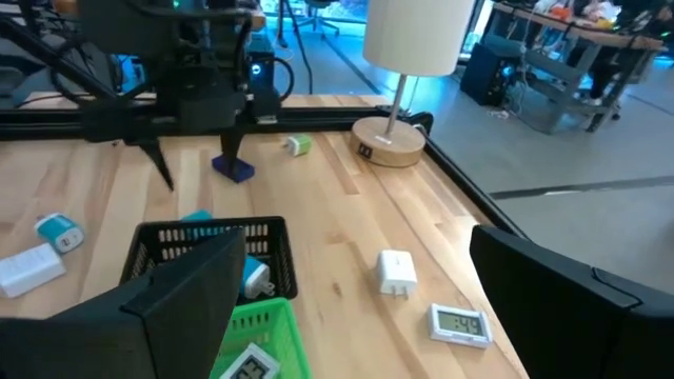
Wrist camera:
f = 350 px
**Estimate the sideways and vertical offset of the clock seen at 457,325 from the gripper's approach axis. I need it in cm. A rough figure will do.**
12 centimetres to the right / 21 centimetres down

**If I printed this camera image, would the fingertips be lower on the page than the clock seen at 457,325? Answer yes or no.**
no

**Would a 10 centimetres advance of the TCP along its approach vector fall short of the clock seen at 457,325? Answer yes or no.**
yes

